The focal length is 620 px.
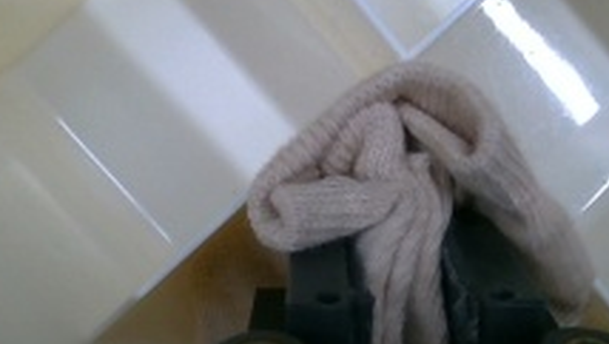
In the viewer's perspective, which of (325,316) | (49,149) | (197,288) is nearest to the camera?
(325,316)

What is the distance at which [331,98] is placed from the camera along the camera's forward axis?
138 millimetres

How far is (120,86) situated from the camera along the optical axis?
139 mm

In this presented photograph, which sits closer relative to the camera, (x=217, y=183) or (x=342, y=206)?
(x=342, y=206)

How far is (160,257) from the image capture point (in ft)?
0.450

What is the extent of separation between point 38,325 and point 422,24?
0.096m

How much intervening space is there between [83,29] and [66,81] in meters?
0.012

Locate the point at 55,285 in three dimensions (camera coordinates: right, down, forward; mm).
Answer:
(-40, 18, 99)

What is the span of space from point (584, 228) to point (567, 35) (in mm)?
43

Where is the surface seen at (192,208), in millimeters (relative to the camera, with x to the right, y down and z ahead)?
(-25, 8, 139)

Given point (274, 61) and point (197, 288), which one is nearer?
point (197, 288)

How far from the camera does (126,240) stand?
135 mm

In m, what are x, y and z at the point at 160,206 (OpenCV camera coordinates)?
(-0.032, 0.008, 0.139)

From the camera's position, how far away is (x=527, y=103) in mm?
136

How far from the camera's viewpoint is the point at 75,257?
114 mm

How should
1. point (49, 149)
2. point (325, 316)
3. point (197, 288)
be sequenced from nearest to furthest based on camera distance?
point (325, 316), point (197, 288), point (49, 149)

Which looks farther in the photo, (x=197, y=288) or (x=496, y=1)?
(x=496, y=1)

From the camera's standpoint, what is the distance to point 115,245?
0.131m

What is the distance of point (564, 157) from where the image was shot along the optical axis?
13.7cm

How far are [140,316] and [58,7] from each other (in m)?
0.067

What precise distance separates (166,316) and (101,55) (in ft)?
0.195

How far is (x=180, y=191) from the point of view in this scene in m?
0.139
